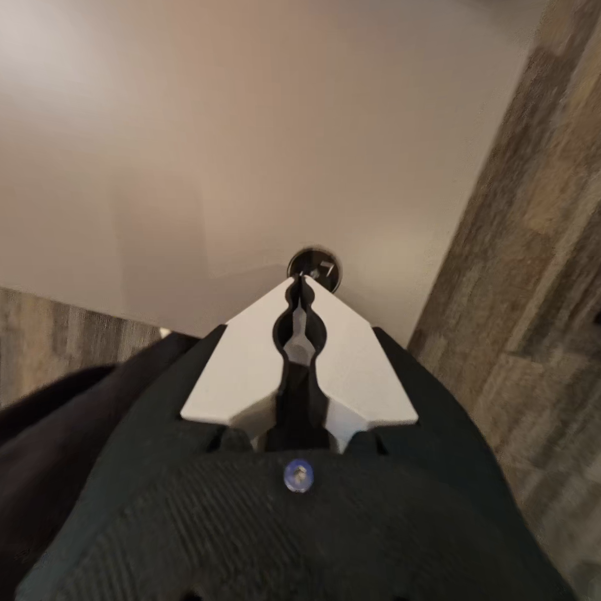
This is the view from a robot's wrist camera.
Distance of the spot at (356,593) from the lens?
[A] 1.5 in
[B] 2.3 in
[A] 1.5 in
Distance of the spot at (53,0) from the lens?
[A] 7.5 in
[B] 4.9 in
[B] 4.9 in
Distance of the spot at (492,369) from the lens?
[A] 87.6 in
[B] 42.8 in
[B] 42.8 in
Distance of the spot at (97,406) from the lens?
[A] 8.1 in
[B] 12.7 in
[A] 8.1 in
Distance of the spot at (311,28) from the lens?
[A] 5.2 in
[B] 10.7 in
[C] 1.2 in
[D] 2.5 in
[A] 5.2 in
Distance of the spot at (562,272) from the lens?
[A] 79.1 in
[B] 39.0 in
[B] 39.0 in
